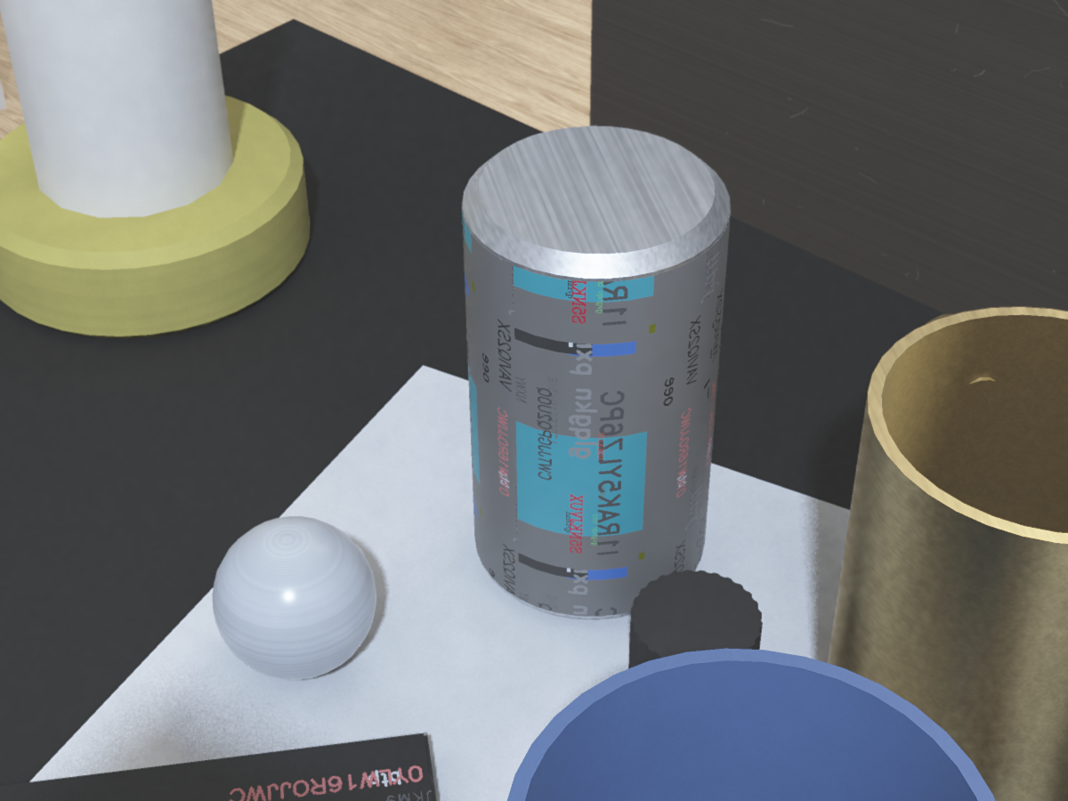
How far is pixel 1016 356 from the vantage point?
40.7cm

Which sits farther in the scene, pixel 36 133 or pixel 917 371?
pixel 36 133

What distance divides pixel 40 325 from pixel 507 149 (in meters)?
0.222

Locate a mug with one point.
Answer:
[956,566]

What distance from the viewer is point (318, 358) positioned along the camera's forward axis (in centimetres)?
57.6

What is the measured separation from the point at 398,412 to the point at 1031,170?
38.7 centimetres

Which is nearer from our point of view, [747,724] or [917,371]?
[747,724]

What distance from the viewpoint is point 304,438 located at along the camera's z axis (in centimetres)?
54.4

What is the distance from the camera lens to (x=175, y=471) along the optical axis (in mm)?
533

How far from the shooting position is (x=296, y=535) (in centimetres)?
44.7

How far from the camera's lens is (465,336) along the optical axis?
584 mm

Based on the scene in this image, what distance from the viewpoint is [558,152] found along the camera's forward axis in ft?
1.443

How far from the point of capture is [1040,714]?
1.224ft

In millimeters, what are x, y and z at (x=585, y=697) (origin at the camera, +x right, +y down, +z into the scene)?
(9, 54, 316)

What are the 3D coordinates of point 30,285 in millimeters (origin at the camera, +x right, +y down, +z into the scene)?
(-166, -38, 575)

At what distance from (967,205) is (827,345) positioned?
0.291 meters

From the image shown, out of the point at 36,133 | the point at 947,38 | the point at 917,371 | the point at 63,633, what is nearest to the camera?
the point at 917,371

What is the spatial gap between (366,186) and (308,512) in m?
0.180
